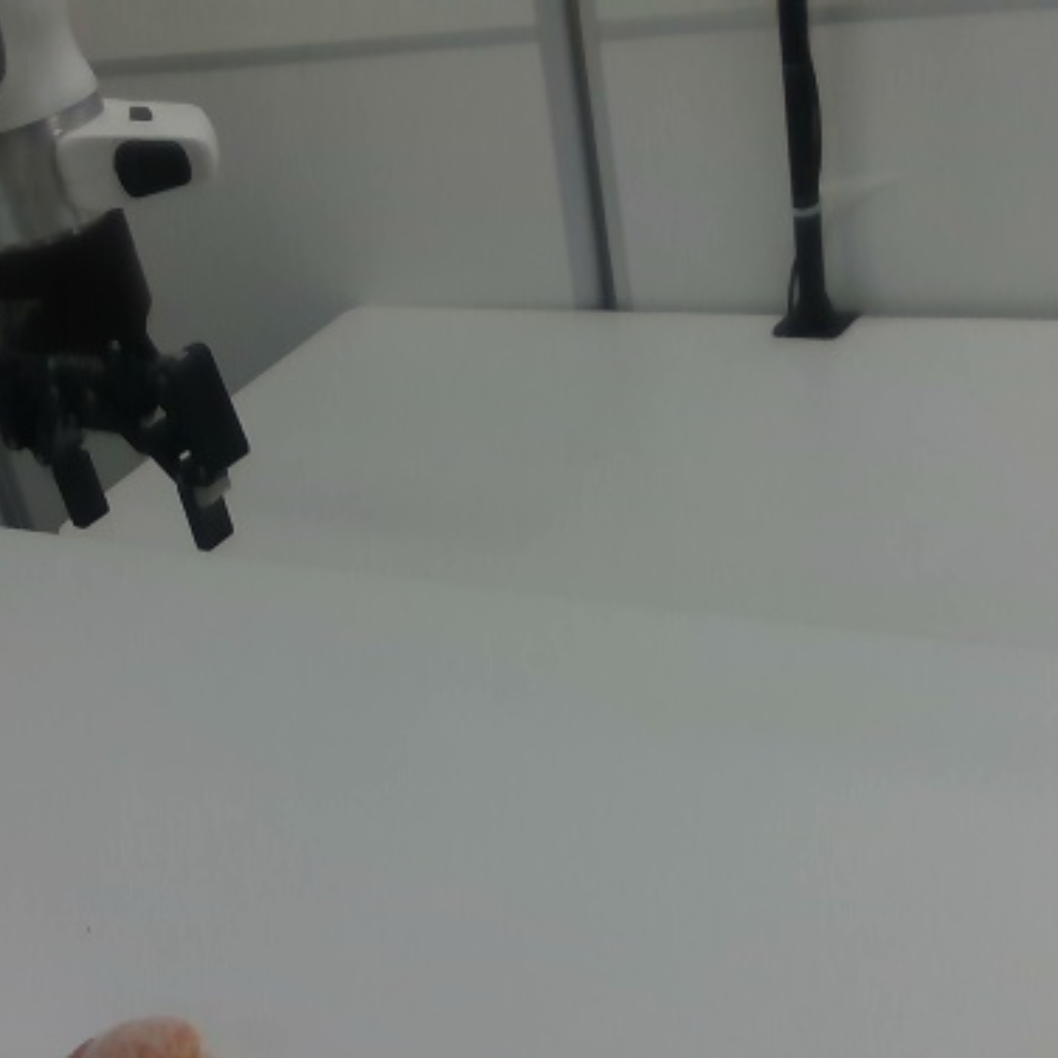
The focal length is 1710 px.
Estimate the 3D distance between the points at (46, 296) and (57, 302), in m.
0.005
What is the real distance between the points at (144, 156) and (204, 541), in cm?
18.7
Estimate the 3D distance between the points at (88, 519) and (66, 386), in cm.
9.3
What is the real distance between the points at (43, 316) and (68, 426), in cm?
9.4
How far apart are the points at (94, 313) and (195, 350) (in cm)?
4.8
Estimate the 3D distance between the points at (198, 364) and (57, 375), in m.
0.083
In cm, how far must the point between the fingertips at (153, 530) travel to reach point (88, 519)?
4.4
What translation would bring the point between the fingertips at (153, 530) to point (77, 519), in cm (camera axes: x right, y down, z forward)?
-4.2, -0.7, 1.4
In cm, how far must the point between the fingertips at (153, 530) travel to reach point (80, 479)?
5.0
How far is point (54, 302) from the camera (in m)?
0.776
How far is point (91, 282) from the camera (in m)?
0.777
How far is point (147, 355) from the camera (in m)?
0.810
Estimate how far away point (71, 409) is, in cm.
84.3
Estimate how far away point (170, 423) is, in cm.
82.4
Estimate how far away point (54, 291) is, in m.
0.772
